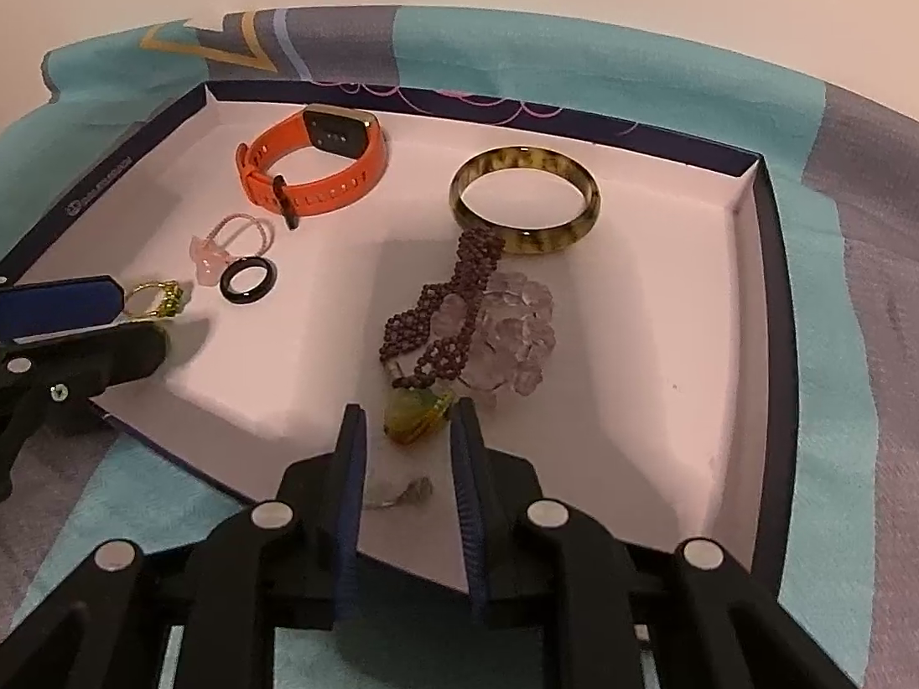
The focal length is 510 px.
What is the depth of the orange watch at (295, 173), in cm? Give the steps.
True size ≈ 6.7 cm
Opposite edges: (250, 200), (379, 125)
Size in pixels = √((379 - 250)² + (200 - 125)²) = 149 px
Depth = focal length × true size / size in pixels = 510 × 6.7 / 149 = 22.9 cm
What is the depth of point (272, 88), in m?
0.262
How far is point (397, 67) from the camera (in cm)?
29.9
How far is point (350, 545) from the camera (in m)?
0.079
